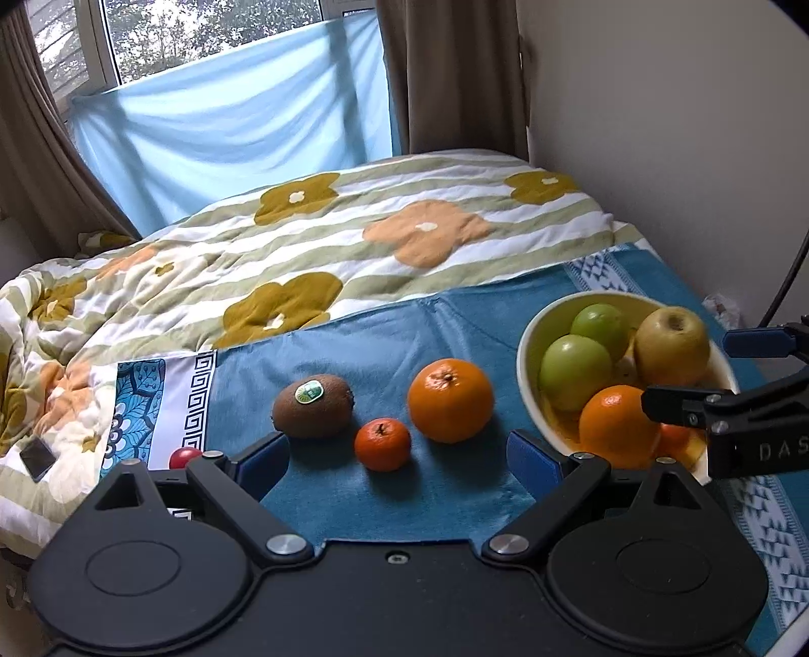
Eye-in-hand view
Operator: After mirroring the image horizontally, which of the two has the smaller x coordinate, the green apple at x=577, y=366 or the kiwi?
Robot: the green apple
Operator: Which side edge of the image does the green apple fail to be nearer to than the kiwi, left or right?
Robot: left
